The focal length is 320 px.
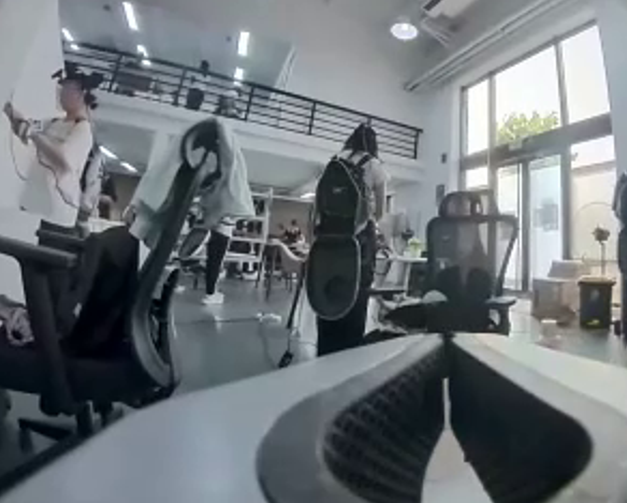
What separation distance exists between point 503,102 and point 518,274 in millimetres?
3013

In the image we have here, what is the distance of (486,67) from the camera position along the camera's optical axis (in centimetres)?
456.8

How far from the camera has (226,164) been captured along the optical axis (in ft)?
3.484

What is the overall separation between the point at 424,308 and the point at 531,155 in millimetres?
4131

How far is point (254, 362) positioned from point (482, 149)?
15.994 ft

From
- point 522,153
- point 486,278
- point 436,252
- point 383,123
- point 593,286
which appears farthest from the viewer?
point 383,123

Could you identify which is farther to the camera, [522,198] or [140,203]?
[522,198]

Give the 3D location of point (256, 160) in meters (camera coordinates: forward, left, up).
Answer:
(5.768, 1.045, 1.549)

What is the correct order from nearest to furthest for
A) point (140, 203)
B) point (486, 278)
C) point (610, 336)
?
point (140, 203)
point (486, 278)
point (610, 336)

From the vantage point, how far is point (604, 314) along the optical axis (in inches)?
101.09

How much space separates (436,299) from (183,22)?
694.4 cm

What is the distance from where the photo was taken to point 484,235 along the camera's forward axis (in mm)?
1429

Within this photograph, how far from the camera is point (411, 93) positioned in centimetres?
619.5

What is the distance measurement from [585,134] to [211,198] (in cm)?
454.6

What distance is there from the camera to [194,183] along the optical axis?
0.892 m

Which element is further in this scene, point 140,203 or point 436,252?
point 436,252

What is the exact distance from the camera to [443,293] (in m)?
1.466

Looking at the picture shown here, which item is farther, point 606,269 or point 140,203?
point 606,269

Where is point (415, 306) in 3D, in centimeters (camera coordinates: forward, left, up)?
(138.7, -42.7, -25.1)

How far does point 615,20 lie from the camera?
86.46 inches

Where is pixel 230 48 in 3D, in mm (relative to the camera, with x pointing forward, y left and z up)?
(5944, 1912, 3872)

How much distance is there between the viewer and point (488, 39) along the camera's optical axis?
12.917 feet

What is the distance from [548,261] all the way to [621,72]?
289.3 centimetres
